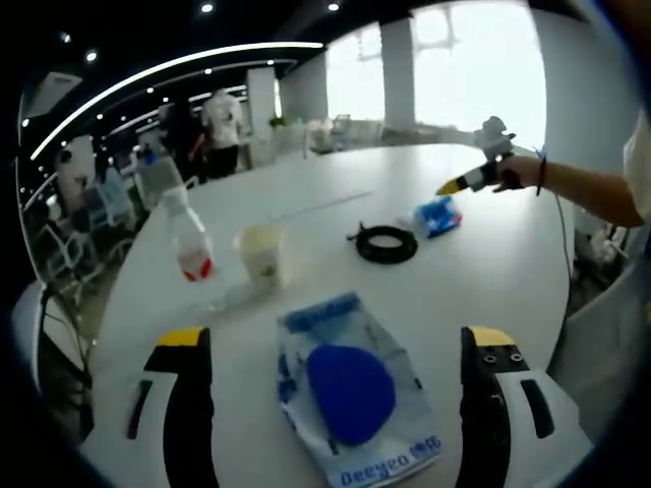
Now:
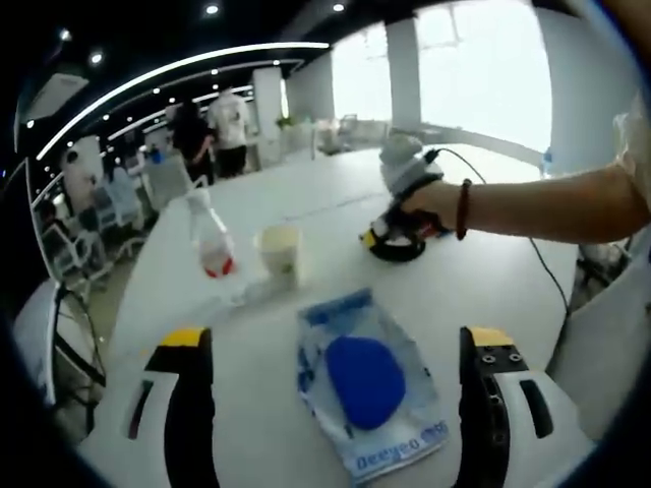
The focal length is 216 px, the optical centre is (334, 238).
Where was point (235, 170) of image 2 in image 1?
[227, 170]
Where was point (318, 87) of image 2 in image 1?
[312, 88]
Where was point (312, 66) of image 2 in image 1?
[306, 66]
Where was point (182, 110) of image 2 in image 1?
[175, 110]
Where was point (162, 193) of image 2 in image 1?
[153, 194]
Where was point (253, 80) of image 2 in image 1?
[247, 80]
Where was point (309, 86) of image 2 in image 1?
[303, 87]
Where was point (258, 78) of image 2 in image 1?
[252, 78]
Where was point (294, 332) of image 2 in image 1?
[274, 340]
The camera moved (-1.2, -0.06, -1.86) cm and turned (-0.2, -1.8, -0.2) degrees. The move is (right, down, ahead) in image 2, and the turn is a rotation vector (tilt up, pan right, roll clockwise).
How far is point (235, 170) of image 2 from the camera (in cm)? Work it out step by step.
Match in image 1: (227, 170)
Lens distortion: too large to triangulate
Depth ≈ 236.0 cm
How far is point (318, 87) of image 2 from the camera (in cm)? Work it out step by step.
Match in image 1: (312, 88)
Lens distortion: too large to triangulate
Depth ≈ 397.6 cm
